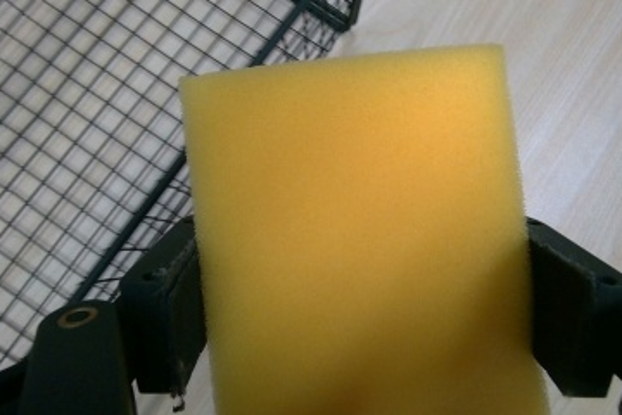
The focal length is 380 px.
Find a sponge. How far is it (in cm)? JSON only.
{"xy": [356, 191], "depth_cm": 6.8}
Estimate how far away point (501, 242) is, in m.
0.07
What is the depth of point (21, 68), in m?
0.20
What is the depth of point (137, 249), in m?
0.19
